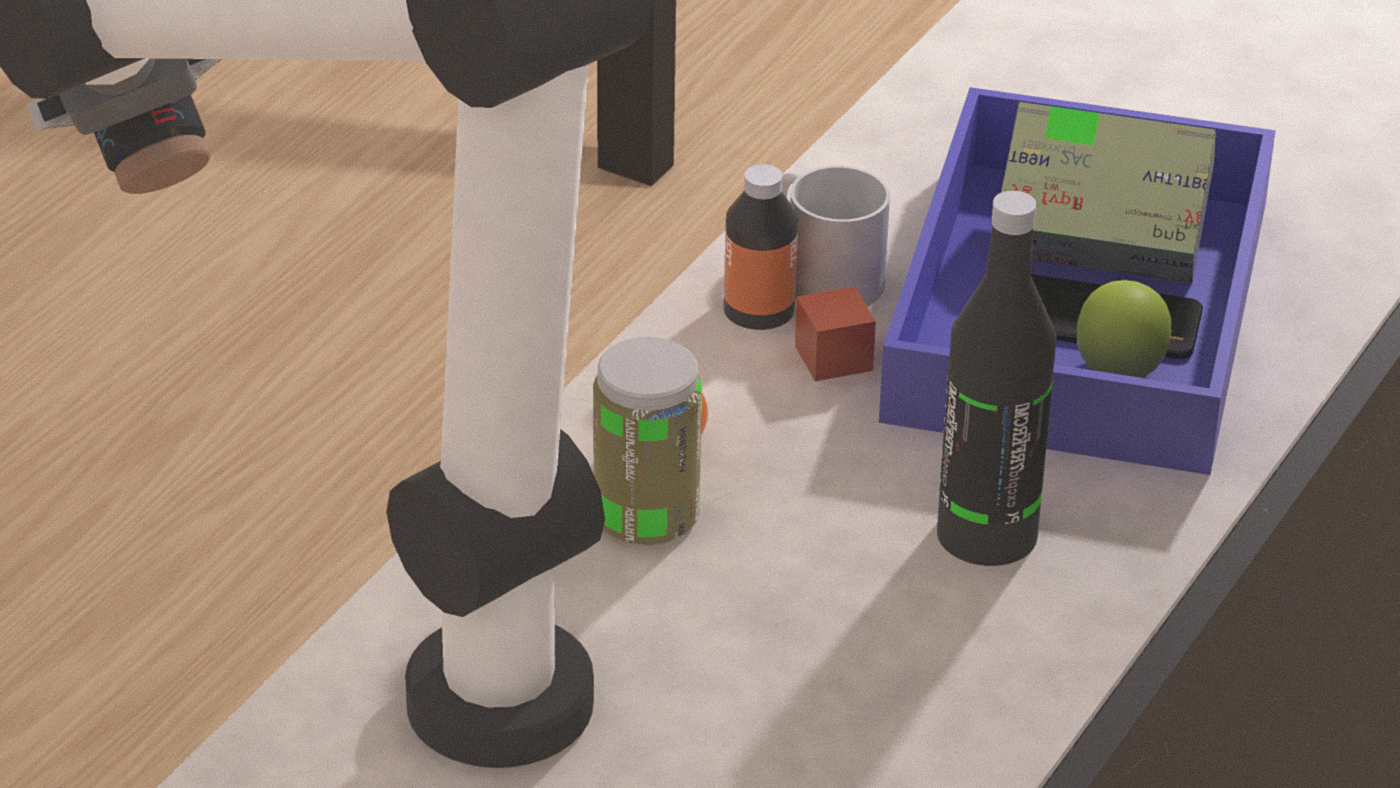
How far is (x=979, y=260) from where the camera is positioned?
3004 millimetres

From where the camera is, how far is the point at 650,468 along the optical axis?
104.66 inches

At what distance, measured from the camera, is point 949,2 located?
488.9cm

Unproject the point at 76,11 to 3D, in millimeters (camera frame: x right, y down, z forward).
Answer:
(-399, -245, 2323)

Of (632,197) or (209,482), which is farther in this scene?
(632,197)

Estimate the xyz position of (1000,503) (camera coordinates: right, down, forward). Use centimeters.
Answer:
(22.0, 8.0, 266.1)

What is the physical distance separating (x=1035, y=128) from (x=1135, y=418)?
1.052ft

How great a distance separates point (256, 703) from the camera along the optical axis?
2.56 metres

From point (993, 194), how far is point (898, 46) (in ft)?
5.71

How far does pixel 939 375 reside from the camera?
2792 millimetres

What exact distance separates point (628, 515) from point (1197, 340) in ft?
1.73

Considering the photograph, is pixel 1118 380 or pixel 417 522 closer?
pixel 417 522

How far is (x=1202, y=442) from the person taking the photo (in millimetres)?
2771

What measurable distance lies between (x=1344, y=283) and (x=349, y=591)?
4.340 feet

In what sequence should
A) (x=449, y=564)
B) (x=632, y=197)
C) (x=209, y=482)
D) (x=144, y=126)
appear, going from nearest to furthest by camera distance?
(x=449, y=564) < (x=144, y=126) < (x=209, y=482) < (x=632, y=197)

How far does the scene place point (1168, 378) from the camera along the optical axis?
9.447 feet

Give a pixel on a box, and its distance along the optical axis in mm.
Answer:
(1112,189), 2953 mm

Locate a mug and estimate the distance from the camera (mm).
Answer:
[840, 230], 2899 mm

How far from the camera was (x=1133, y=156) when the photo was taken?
296.2cm
